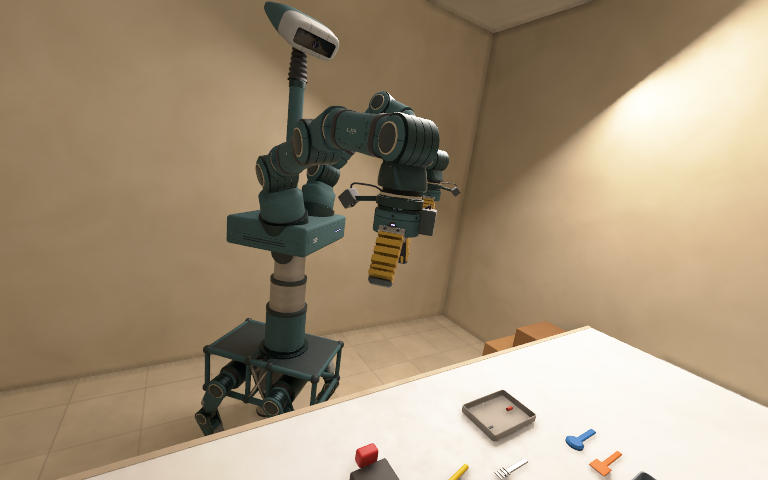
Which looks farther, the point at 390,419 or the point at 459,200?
the point at 459,200

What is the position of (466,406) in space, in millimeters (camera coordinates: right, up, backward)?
(197, -397, -783)

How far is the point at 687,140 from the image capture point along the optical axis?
5.254 ft

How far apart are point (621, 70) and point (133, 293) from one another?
2.941m

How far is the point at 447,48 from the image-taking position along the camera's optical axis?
238.3cm

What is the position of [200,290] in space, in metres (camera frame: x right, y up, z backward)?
(-1.078, -0.297, -1.929)

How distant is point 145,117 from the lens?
5.243ft

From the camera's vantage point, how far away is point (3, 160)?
139.1cm

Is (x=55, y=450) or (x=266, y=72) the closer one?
(x=55, y=450)

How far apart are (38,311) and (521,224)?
2807 millimetres

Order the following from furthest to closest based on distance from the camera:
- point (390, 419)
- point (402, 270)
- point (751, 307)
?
point (402, 270)
point (751, 307)
point (390, 419)

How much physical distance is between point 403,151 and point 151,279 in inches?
74.78

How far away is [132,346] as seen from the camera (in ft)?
5.971

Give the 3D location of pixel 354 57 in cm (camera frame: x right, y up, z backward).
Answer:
(-18.4, 114.0, -205.0)

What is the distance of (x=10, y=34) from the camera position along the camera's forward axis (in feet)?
4.313

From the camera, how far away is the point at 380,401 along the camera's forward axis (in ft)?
2.545

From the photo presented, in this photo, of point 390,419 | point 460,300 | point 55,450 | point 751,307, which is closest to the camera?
point 390,419

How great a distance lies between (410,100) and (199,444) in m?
2.267

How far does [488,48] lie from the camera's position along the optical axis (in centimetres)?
257.7

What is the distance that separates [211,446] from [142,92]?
1.676 m

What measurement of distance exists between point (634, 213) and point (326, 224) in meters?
1.682

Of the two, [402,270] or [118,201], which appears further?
[402,270]

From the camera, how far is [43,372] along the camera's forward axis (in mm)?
1644
